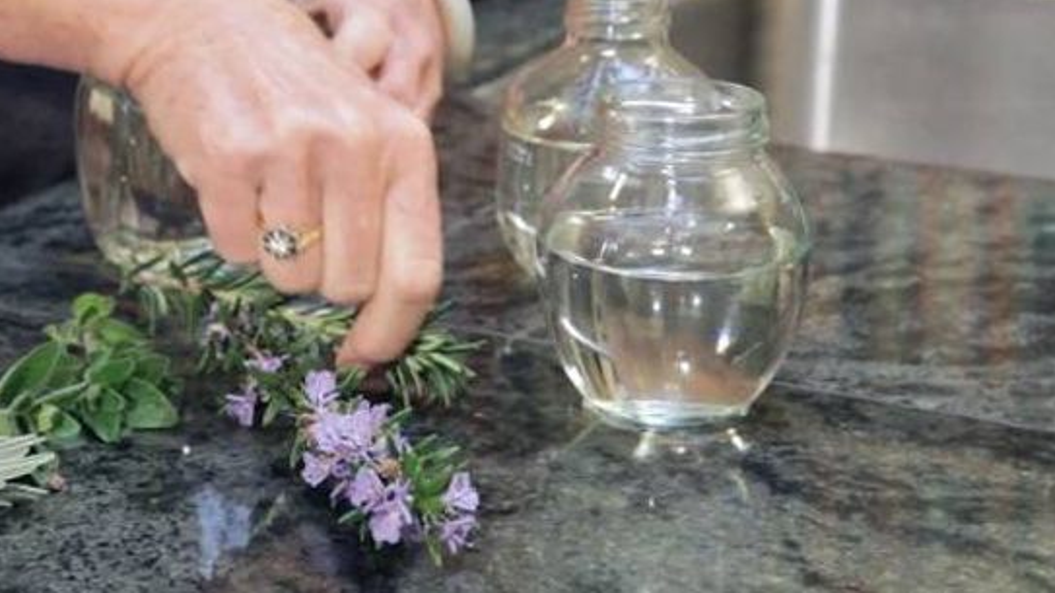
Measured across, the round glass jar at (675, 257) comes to 0.08 m.
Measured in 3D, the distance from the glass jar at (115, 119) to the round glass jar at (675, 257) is 0.21 m.
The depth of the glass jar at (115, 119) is 1.20 m.
